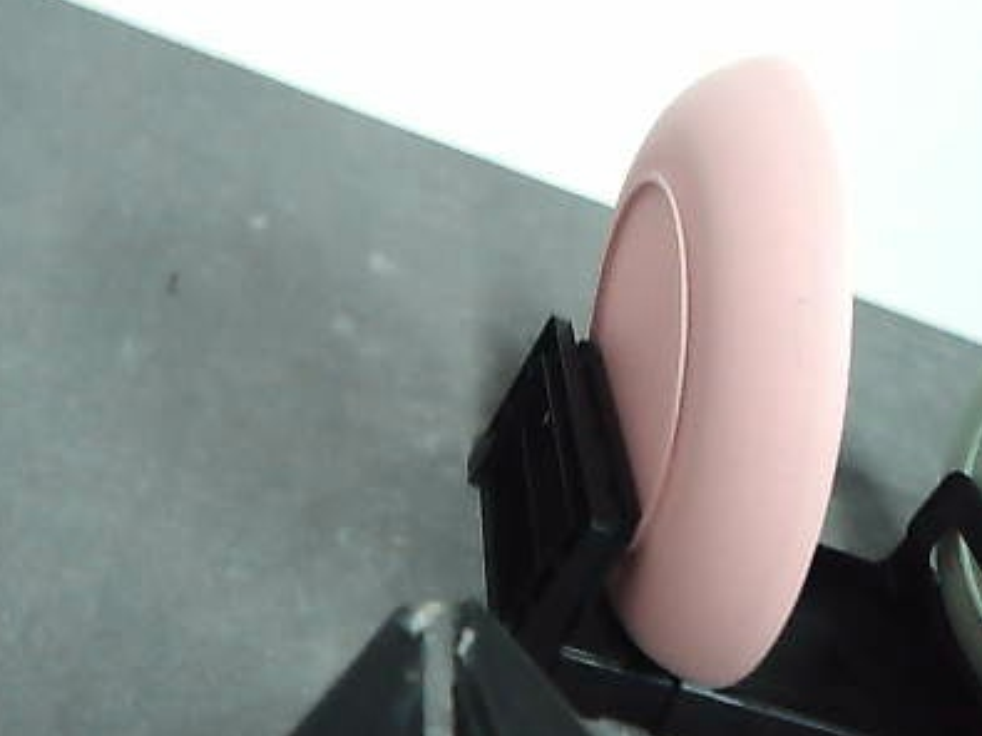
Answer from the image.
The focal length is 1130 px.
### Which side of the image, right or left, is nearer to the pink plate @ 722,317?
Right

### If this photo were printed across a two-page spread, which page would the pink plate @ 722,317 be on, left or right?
Right

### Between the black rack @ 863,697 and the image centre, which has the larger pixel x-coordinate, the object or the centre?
The object

